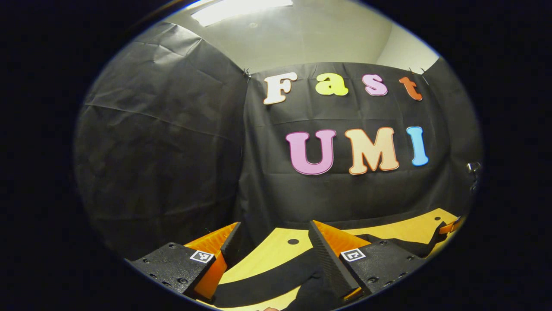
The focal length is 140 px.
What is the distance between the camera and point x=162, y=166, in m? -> 0.359 meters
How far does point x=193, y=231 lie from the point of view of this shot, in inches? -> 16.7 inches
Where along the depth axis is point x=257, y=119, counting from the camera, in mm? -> 984 millimeters
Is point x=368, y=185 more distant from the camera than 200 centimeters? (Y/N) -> N
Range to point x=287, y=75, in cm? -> 93.3 centimeters
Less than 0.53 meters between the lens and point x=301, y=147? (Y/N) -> N
